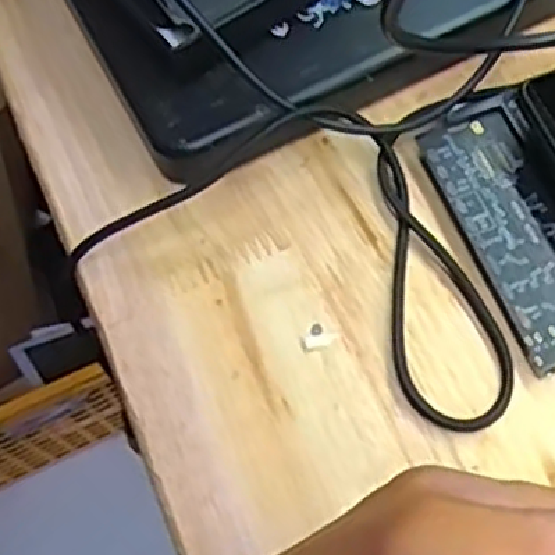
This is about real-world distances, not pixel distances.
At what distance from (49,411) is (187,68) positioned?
682 millimetres

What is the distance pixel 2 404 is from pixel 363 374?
26.80 inches

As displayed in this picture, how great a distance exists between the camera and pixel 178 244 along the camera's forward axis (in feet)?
1.06

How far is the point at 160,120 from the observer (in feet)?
1.07

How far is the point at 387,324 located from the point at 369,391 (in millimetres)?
24

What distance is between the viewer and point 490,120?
0.32 metres

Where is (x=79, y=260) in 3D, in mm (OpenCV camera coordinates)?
(-69, -6, 321)

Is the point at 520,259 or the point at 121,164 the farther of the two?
the point at 121,164

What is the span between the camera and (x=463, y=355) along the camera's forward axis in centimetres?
28.5

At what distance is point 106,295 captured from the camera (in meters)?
0.32

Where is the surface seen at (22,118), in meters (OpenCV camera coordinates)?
(-0.100, -0.063, 0.360)

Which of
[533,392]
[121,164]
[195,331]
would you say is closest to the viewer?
[533,392]

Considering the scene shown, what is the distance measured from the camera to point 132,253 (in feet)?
1.07

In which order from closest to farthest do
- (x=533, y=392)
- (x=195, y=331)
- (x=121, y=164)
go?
1. (x=533, y=392)
2. (x=195, y=331)
3. (x=121, y=164)

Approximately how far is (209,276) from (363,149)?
75 mm

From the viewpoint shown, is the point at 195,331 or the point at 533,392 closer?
the point at 533,392

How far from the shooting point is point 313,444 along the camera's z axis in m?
0.28

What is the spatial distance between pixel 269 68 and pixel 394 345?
115 mm

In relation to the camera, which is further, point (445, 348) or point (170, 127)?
point (170, 127)

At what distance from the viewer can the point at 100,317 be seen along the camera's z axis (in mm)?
310

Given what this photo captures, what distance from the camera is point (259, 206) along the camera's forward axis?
324mm

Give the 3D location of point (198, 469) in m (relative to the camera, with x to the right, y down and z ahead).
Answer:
(-0.024, 0.059, 0.281)

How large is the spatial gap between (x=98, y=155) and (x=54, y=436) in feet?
2.36
